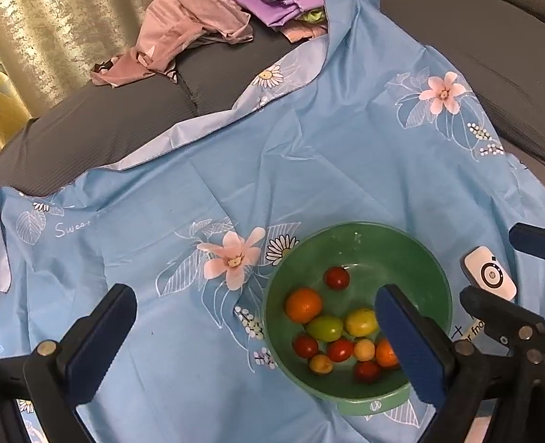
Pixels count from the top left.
Input: Work out how far point (452, 129) is from the camera's viewpoint.
Output: The distance between the lens and point (452, 129) is 0.490 meters.
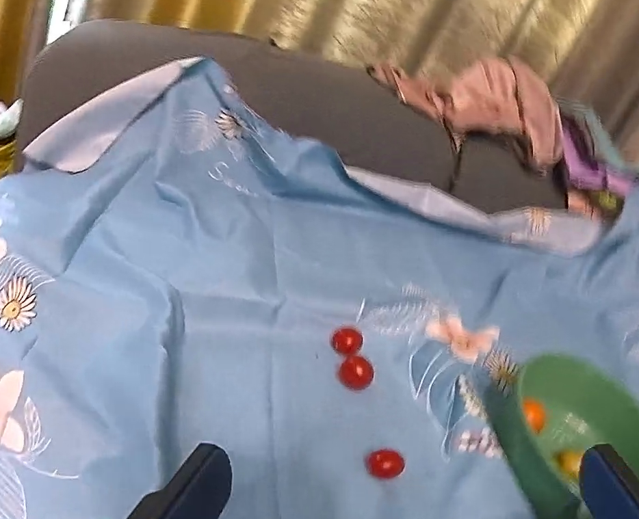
Input: Work out how far point (425, 204) is from the camera's viewpoint.
Output: The distance between the lens and point (425, 204) is 0.699 meters.
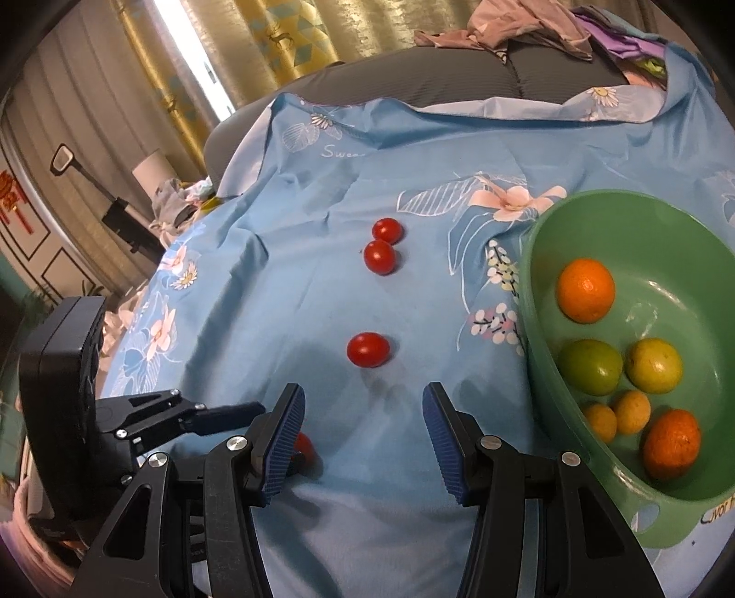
Input: Work out how far point (229, 412) is from the camera's viewpoint.
Output: The distance between the lens and point (229, 412) is 0.166 meters.
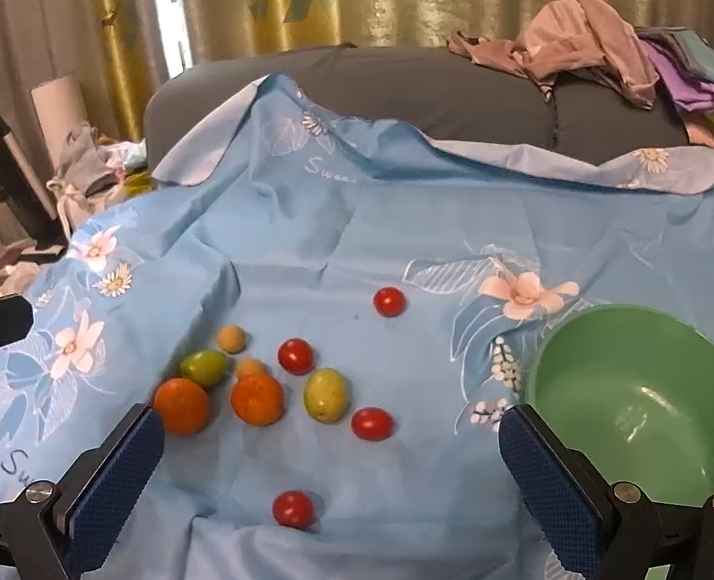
Input: Work out how far point (414, 434) is from the camera's viewpoint.
Output: The distance between the lens and point (414, 434) is 0.288 meters.
